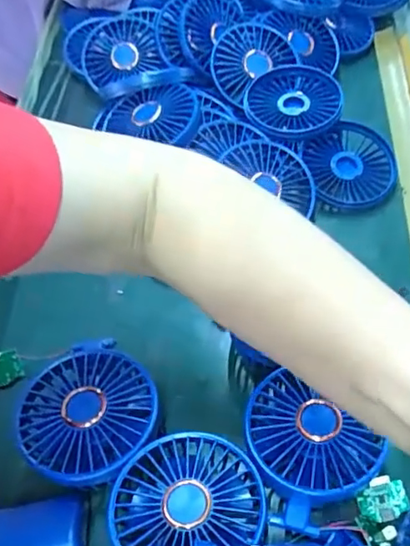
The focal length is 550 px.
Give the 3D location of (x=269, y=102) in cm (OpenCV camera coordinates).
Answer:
(6.1, -14.8, 51.2)

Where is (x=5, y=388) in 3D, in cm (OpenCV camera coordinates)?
(-14.4, 8.8, 40.7)

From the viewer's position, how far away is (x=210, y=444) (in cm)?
32.3

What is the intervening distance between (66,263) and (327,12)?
1.418ft

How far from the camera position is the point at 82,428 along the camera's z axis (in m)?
0.33

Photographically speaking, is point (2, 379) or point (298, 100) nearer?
point (2, 379)

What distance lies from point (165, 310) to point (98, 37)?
320mm

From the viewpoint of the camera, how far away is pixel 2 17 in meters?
0.81

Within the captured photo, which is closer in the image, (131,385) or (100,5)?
(131,385)

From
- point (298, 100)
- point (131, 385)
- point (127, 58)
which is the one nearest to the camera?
point (131, 385)

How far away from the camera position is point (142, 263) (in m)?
0.29

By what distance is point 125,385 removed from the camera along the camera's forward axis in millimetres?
355

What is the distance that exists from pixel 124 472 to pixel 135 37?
0.45 meters

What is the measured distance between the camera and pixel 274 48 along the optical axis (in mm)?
547

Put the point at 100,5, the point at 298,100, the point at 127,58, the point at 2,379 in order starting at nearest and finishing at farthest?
the point at 2,379 → the point at 298,100 → the point at 127,58 → the point at 100,5

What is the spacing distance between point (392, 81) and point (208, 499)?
19.36 inches

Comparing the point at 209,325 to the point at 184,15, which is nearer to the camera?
the point at 209,325

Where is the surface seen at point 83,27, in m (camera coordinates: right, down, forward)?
(-0.121, -0.245, 0.620)

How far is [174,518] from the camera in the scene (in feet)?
0.95

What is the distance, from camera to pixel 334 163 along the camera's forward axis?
1.597 feet

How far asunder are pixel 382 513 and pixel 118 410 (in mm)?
178

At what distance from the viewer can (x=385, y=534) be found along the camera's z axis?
0.995 feet

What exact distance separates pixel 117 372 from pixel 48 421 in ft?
0.17
